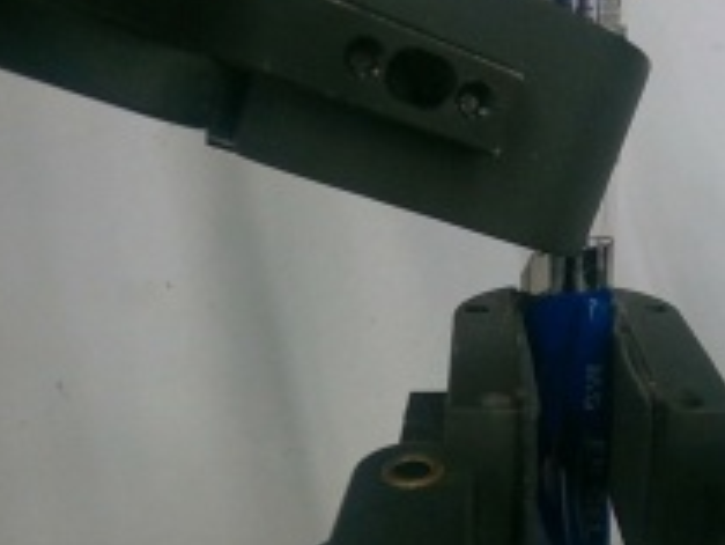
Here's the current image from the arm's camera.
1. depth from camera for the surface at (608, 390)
approx. 0.092 meters
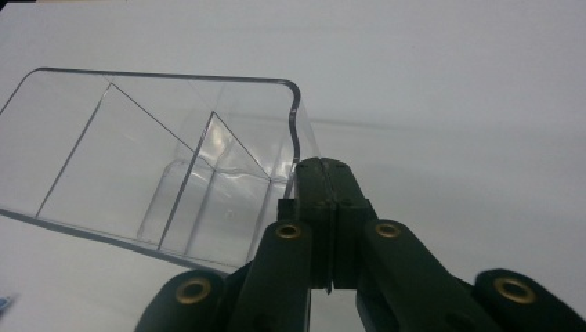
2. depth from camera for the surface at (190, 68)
approx. 0.253 meters
